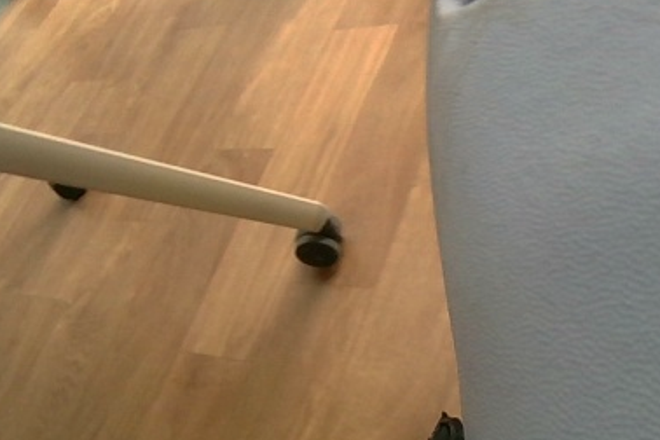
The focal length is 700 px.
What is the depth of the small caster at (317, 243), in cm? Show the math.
Actual size ≈ 4.8 cm
Edge pixels: (295, 243), (341, 243)
Apparent size = 341 - 295 = 46 px
Depth = focal length · actual size / apparent size = 700 · 4.8 / 46 = 73.0 cm
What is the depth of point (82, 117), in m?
1.092
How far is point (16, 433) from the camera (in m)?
0.831
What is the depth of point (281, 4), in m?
1.056
